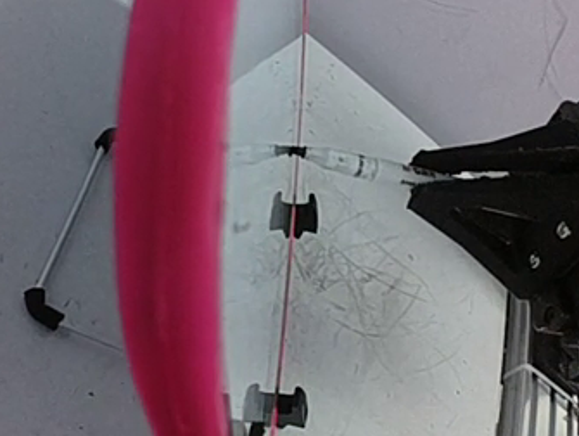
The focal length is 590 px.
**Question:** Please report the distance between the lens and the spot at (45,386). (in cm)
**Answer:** 27.2 centimeters

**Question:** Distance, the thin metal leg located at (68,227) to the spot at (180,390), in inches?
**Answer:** 12.2 inches

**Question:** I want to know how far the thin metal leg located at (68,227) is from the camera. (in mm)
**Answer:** 333 millimeters

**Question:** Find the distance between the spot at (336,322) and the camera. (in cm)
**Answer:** 42.7 centimeters

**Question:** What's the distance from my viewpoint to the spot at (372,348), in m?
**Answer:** 0.433 meters

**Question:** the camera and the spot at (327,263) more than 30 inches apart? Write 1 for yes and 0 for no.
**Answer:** 0

